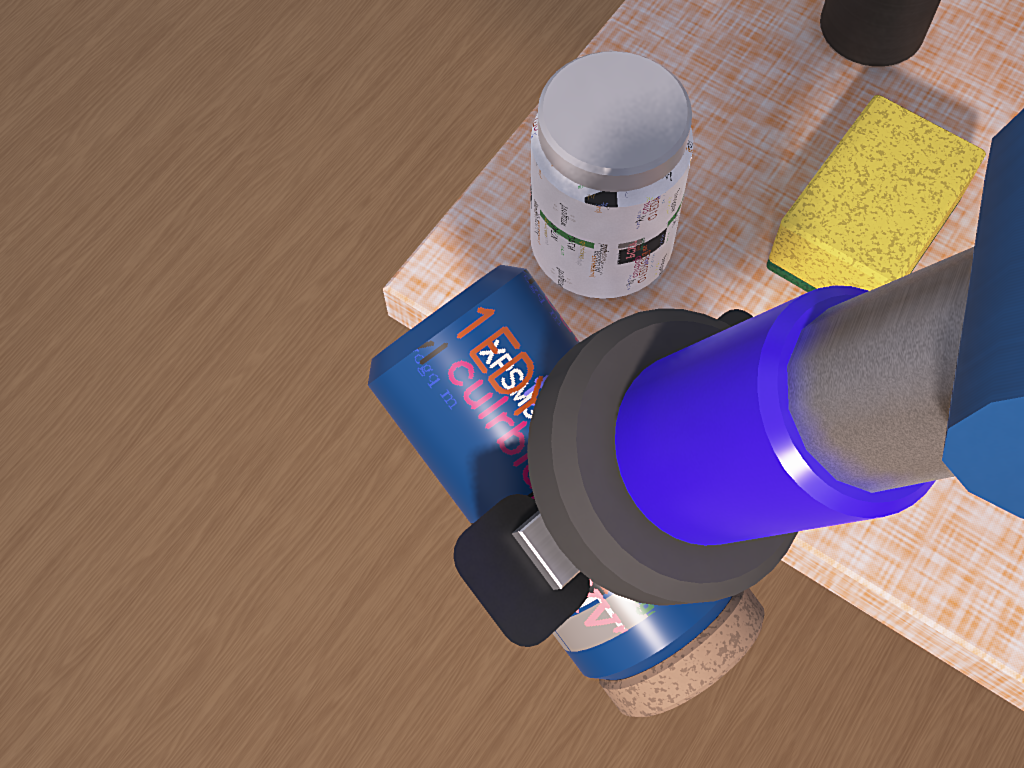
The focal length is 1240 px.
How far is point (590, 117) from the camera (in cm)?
49.0
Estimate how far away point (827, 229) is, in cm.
53.8
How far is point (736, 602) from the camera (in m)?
0.395
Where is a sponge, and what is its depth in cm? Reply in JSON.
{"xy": [874, 201], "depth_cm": 54.4}
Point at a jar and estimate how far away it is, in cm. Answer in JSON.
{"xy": [608, 172], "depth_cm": 48.0}
